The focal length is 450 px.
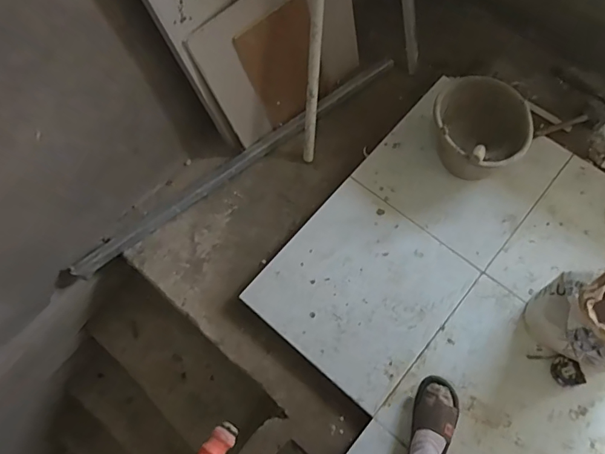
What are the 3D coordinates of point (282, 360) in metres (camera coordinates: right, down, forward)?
(-0.049, 0.379, 1.303)

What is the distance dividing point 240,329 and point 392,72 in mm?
1027

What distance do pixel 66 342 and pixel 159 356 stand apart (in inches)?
13.63

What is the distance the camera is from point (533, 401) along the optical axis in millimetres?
1122

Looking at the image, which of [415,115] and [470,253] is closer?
[470,253]

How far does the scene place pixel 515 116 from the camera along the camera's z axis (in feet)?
3.935

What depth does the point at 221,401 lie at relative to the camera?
1.590m

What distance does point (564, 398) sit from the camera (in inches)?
43.58

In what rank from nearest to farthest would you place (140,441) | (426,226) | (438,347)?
(438,347) < (426,226) < (140,441)

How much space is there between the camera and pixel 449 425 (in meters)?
1.090

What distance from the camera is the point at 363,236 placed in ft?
4.475

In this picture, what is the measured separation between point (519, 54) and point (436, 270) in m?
0.888

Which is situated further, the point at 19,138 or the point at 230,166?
the point at 230,166

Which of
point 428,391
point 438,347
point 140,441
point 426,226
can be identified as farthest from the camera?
point 140,441

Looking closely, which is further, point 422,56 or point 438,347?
point 422,56

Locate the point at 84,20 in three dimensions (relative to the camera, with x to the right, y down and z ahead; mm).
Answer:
(-488, -469, 1099)

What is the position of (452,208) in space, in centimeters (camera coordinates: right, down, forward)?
(47.7, -5.8, 139.0)

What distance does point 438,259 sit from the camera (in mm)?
1307

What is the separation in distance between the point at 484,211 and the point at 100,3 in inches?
45.86

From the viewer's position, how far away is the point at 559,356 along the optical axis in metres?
1.118

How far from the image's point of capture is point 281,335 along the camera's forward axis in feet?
4.320

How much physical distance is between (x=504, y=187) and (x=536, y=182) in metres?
0.100

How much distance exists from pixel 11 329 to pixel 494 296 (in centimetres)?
148.0
